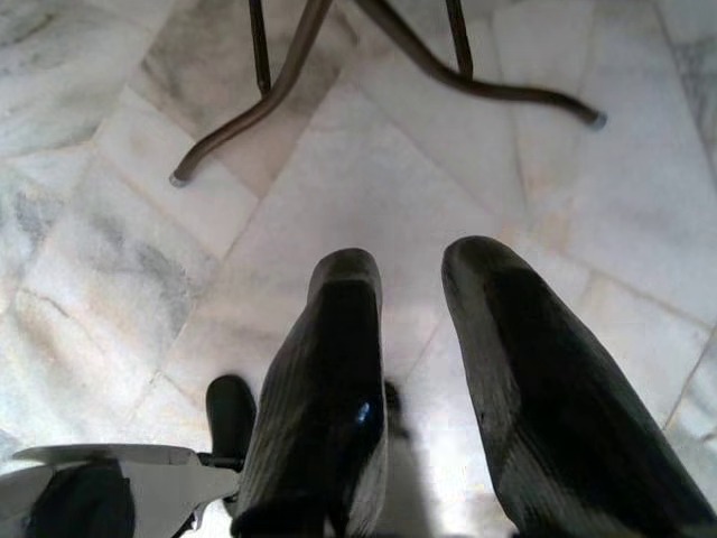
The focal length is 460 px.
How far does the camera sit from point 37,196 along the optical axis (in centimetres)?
72.8

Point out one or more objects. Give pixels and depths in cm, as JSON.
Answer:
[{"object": "pale tiled floor", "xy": [134, 202], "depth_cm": 70.4}]

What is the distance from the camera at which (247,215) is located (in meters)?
0.681

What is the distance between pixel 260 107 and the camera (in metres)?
0.543

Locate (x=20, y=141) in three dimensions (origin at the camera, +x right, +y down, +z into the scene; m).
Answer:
(-0.571, -0.209, 0.749)

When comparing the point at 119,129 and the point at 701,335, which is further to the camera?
the point at 119,129

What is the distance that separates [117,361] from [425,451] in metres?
0.470

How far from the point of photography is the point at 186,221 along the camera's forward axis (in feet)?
2.263

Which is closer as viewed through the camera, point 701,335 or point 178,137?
point 701,335

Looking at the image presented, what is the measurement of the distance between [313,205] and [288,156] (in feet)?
0.288

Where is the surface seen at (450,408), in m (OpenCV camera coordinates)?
(0.123, 0.195, 0.615)

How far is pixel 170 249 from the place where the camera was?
0.686 meters

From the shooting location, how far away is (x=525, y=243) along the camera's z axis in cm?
63.8

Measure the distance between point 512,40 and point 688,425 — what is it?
593 mm

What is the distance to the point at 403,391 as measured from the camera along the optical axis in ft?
2.047

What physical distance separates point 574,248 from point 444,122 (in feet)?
0.853

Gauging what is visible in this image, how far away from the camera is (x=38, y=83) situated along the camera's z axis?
30.27 inches
